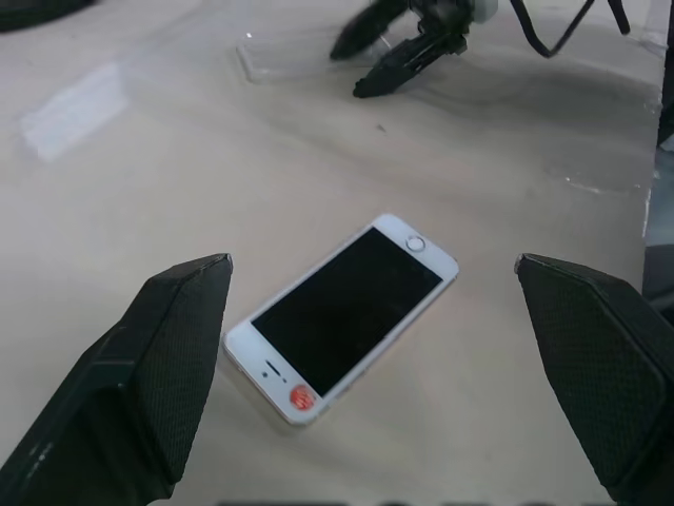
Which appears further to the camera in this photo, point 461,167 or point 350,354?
point 461,167

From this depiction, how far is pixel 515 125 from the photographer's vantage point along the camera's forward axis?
0.292 m

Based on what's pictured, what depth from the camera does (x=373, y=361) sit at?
18.4cm

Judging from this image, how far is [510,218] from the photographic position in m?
0.240

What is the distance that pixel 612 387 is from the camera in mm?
67

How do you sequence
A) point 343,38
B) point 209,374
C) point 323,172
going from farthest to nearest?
point 343,38 → point 323,172 → point 209,374

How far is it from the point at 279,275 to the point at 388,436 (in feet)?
0.289

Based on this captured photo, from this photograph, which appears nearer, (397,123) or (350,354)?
(350,354)

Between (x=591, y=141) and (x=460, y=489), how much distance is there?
248 mm

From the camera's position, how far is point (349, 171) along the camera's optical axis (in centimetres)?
25.5

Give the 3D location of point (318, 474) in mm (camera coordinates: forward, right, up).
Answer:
(156, -8, -84)

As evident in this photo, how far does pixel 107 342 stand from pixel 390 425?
132mm

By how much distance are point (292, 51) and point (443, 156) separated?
15.3 centimetres

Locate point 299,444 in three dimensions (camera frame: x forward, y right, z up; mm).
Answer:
(162, -15, -75)

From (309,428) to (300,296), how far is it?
5.9 cm

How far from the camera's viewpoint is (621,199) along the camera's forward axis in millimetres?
255

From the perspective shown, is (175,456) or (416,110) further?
(416,110)

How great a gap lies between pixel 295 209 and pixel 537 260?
15.7 centimetres

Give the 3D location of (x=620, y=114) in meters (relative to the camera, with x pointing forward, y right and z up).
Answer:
(0.308, 0.209, 0.102)

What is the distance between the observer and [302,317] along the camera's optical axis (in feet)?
0.631

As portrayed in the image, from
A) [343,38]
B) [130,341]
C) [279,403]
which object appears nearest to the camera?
[130,341]

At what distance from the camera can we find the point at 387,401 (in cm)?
17.4

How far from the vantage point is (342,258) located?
21.4 centimetres
